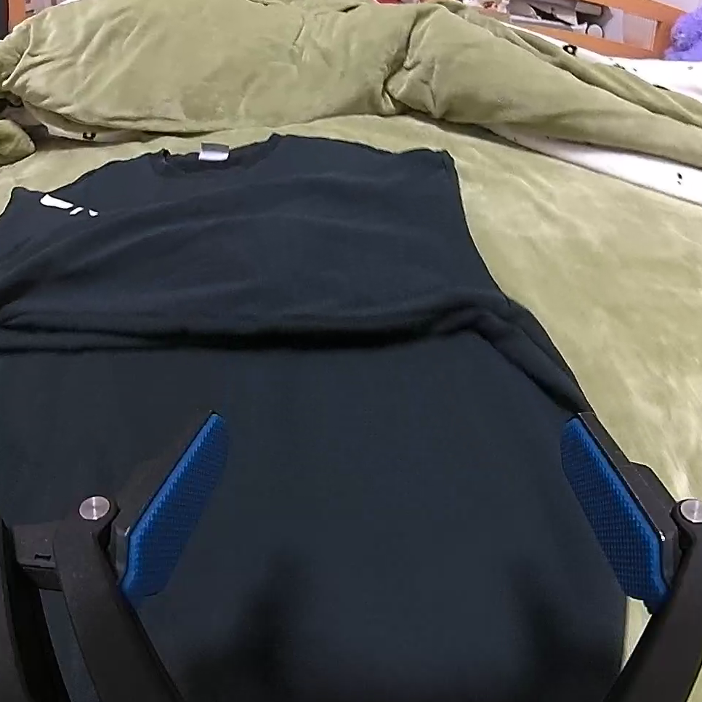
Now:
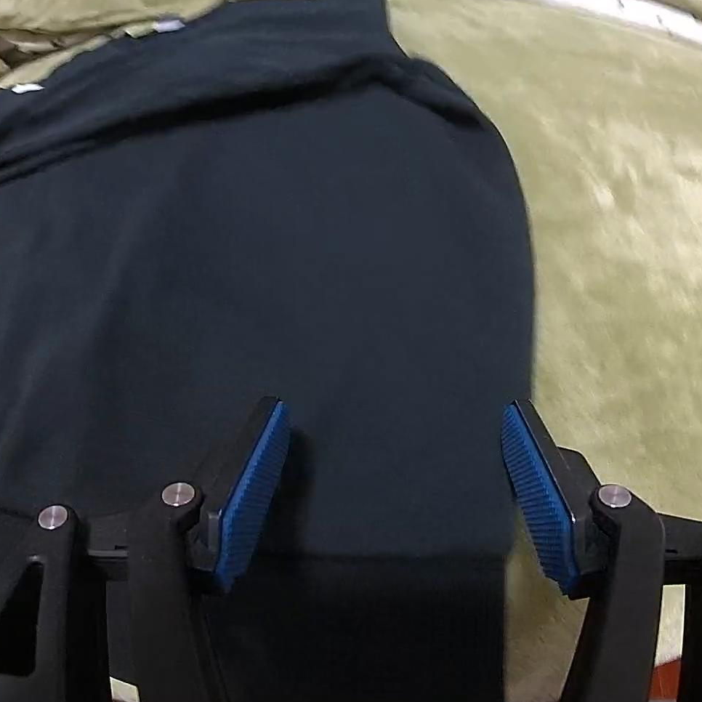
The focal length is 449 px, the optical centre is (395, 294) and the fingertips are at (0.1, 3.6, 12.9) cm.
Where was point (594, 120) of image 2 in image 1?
[672, 375]
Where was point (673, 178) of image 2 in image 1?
out of view
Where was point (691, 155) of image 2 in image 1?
out of view
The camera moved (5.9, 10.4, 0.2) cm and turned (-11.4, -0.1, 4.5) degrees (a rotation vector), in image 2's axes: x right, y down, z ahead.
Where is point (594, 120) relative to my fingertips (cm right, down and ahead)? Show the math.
Same point in image 1: (672, 375)
Lens distortion: too large to triangulate
Depth by eye ≈ 26.2 cm
Right of the camera ≈ 13.2 cm
Down from the camera ≈ -11.6 cm
Offset = (right, down, depth) − fingertips = (13.2, -11.6, 26.2) − (0.1, 3.6, 12.9) = (13.1, -15.2, 13.3) cm
Would closing now pinch that exact spot? no
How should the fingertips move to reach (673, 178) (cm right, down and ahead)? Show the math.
Same point in image 1: out of view, so can't triangulate
Depth by eye ≈ 22.5 cm
Right of the camera ≈ 16.7 cm
Down from the camera ≈ -7.0 cm
Offset = (right, down, depth) − fingertips = (16.7, -7.0, 22.5) − (0.1, 3.6, 12.9) = (16.6, -10.6, 9.6) cm
Would closing now pinch that exact spot? no
